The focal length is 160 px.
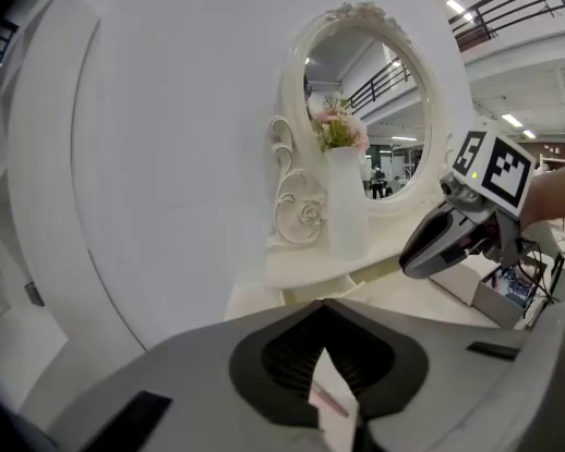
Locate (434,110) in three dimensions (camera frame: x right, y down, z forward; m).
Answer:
(0.495, -0.398, 0.331)

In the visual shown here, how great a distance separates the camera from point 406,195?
1.331ft

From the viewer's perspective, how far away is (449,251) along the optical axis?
0.118 metres

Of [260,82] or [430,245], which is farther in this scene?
[260,82]

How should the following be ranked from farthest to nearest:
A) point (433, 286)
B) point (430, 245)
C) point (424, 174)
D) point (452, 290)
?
point (424, 174) → point (433, 286) → point (452, 290) → point (430, 245)

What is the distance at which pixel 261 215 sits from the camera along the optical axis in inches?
17.05

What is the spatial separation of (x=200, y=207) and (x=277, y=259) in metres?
0.243

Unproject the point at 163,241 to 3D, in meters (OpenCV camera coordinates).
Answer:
(-0.343, 0.045, 0.437)

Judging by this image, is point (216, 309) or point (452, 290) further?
point (216, 309)

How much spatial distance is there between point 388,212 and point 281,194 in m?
0.306

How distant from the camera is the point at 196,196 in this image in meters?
0.413

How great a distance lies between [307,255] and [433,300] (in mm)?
309

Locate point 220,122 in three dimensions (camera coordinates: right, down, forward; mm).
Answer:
(-159, -249, 360)

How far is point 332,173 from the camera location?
312 millimetres

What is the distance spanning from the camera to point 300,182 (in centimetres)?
37.8

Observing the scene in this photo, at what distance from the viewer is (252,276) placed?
472 millimetres

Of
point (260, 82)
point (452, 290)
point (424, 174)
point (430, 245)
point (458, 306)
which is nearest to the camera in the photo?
point (430, 245)

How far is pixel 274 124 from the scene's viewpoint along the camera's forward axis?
33.9 centimetres

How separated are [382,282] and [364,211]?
0.641 feet

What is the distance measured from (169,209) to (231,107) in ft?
1.005

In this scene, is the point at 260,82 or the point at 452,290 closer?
the point at 452,290

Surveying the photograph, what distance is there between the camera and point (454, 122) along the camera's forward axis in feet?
1.105

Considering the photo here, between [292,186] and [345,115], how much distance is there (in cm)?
19.4
